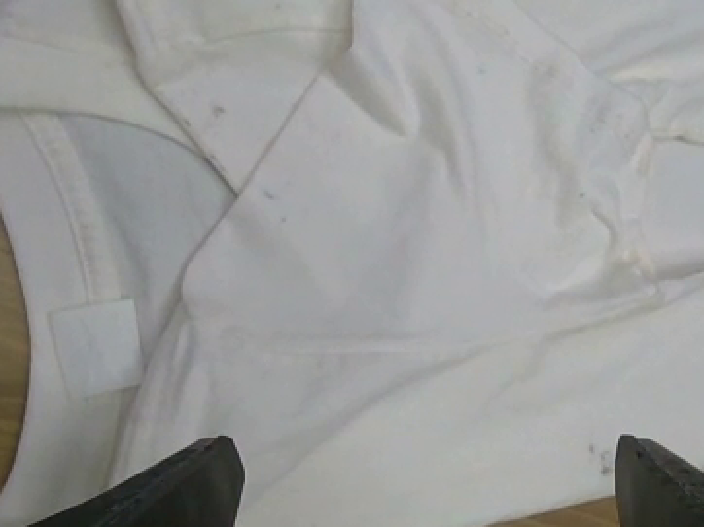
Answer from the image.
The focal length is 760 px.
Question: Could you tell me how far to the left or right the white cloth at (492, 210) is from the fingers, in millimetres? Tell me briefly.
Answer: Roughly 23 mm to the right for the white cloth.

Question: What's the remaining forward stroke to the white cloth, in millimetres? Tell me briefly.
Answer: 194 mm more.

